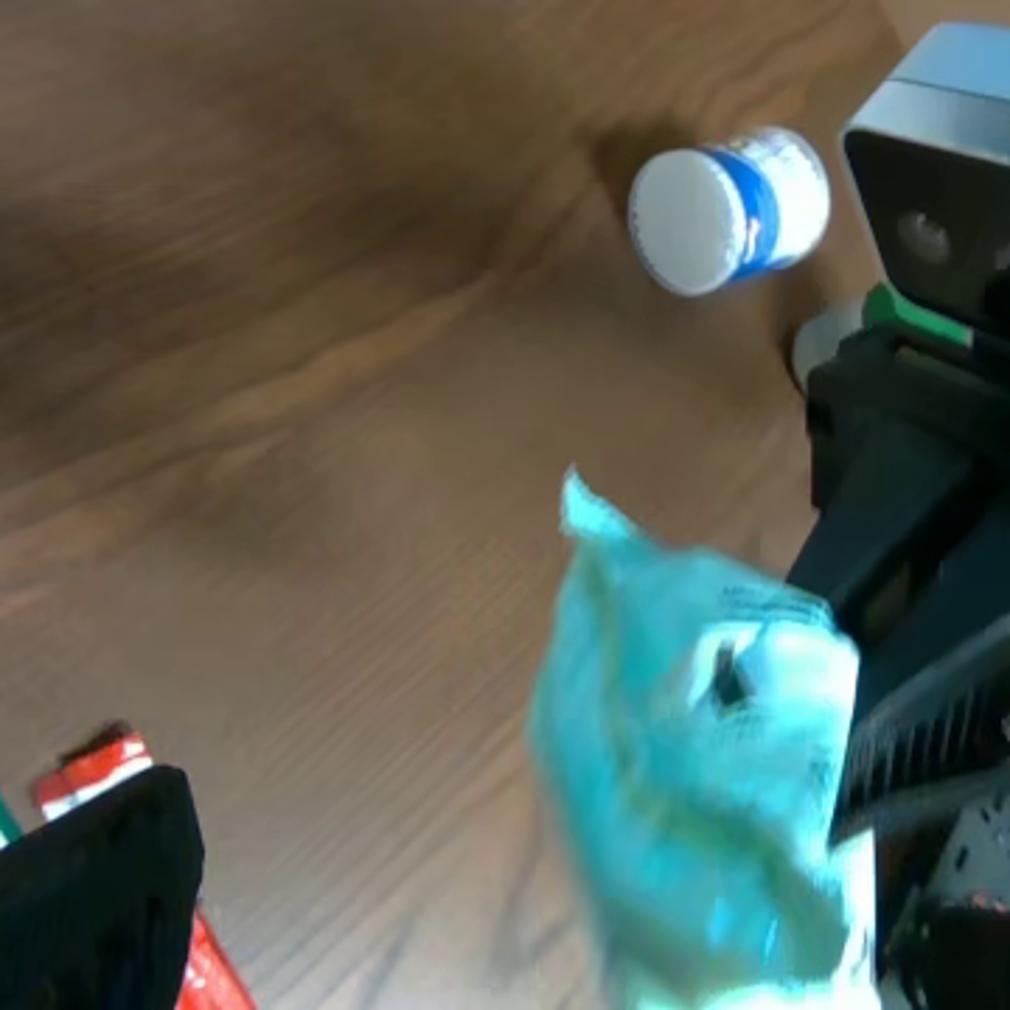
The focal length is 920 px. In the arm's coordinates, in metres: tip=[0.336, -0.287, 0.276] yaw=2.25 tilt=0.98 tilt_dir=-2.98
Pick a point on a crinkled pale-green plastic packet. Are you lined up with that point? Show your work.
Crinkled pale-green plastic packet: at (697, 677)
Spot straight below the gripper: (136, 826)
Gap right in the picture ≈ 0.019 m
Gap up in the picture ≈ 0.020 m
Picture right, in the arm's axes = (cos(yaw), sin(yaw)) = (cos(2.25), sin(2.25)) = (-0.628, 0.778)
Picture up, in the arm's axes = (-sin(yaw), cos(yaw)) = (-0.778, -0.628)
Move = gap right * picture right + gap up * picture up = 0.019 * (-0.628, 0.778) + 0.020 * (-0.778, -0.628) = (-0.027, 0.002) m
Target = tip + move = (0.336, -0.287) + (-0.027, 0.002) = (0.309, -0.285) m
Length of the move = sqrt((-0.027)^2 + 0.002^2) = 0.027 m
Lined up (within 0.02 m)? 0.027 >= 0.02, so no
